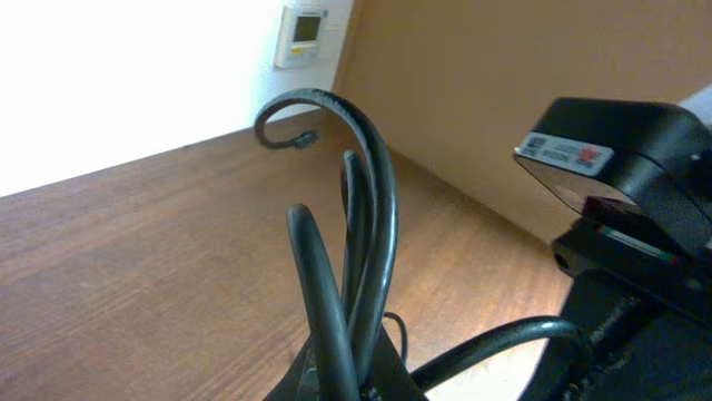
What is the depth value of pixel (628, 287)? I need it in cm.
=> 11.8 centimeters.
How far into the scene is pixel (473, 286), counting from the camera? I need it in cm.
=> 62.6 centimeters.
When you look at this picture and think about how far things are from the camera, which would you say is nearer, pixel (428, 297) or pixel (639, 163)?
=> Pixel (639, 163).
Pixel (193, 235) — depth? I need it in cm.
=> 52.7 centimeters.
How far would I have to move to get from pixel (686, 223) to pixel (193, 235) in a straight line? I need it in cm.
=> 54.4 centimeters.
8 centimeters — is pixel (686, 223) closer than that to the camera? (yes/no)
=> No.
